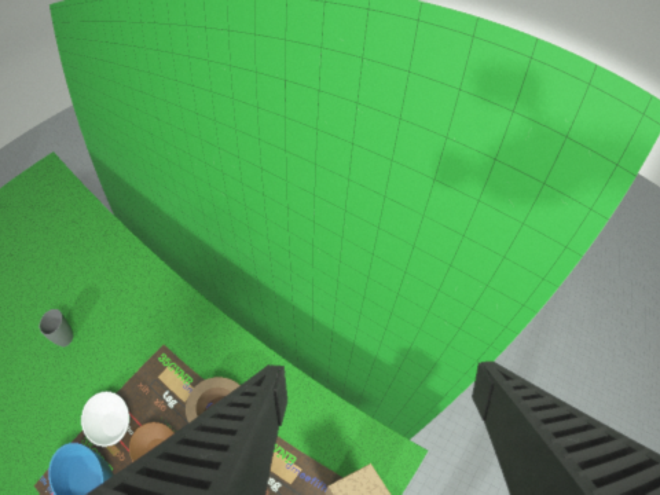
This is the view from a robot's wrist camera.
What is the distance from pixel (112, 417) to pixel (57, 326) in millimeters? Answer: 267
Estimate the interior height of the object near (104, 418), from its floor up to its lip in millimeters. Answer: 33
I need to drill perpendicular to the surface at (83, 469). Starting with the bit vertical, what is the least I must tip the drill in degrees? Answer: 0
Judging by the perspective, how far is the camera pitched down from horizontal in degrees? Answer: 47
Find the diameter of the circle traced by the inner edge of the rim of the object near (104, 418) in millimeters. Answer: 99
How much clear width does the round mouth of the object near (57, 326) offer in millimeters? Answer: 61
